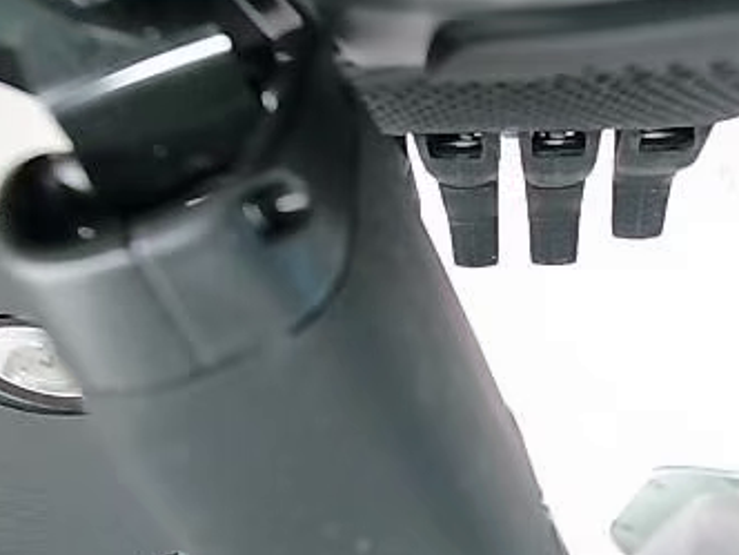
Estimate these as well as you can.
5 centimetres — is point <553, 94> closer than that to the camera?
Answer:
No.
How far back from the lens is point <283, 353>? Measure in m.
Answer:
0.058 metres.
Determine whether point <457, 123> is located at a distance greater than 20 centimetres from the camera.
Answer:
No.
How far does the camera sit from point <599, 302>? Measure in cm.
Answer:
48.1 centimetres.
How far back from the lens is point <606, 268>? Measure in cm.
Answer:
48.2 centimetres.
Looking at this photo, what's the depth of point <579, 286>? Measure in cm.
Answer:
49.4 centimetres.
